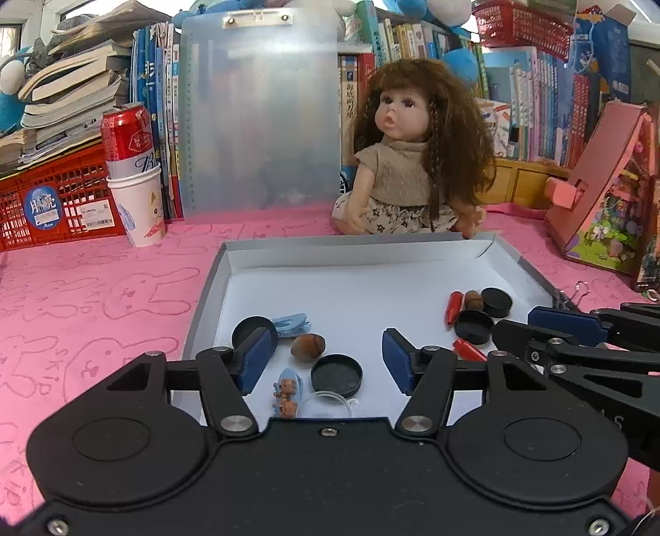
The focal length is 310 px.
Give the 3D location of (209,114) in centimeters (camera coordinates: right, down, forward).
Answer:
(-16.7, -20.3, 37.4)

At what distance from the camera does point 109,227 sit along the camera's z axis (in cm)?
38.4

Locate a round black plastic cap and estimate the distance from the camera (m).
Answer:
[336, 374], 0.196 m

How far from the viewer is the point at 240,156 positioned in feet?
1.32

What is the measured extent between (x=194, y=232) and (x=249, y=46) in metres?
0.27

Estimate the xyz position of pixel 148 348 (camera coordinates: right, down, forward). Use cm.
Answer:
(-14.5, 7.1, 21.0)

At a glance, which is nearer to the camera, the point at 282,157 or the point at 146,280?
the point at 146,280

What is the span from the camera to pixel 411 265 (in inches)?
12.49

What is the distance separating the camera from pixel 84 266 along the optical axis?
0.31 meters

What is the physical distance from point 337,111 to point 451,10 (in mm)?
307

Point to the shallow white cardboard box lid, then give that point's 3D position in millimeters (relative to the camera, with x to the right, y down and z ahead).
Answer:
(347, 254), at (18, -6, 310)

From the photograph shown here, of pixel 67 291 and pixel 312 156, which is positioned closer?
pixel 67 291

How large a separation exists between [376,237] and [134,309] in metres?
0.25

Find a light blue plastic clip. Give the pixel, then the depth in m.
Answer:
(292,324), 0.222 m

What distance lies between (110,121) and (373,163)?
1.054ft

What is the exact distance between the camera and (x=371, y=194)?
38.0 cm

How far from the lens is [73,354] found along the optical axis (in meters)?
0.19

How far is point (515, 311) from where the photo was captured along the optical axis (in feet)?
0.82

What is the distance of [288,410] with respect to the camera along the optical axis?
0.16m

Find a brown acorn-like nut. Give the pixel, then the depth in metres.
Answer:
[308, 346], 0.203 metres

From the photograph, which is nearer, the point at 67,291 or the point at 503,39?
the point at 67,291
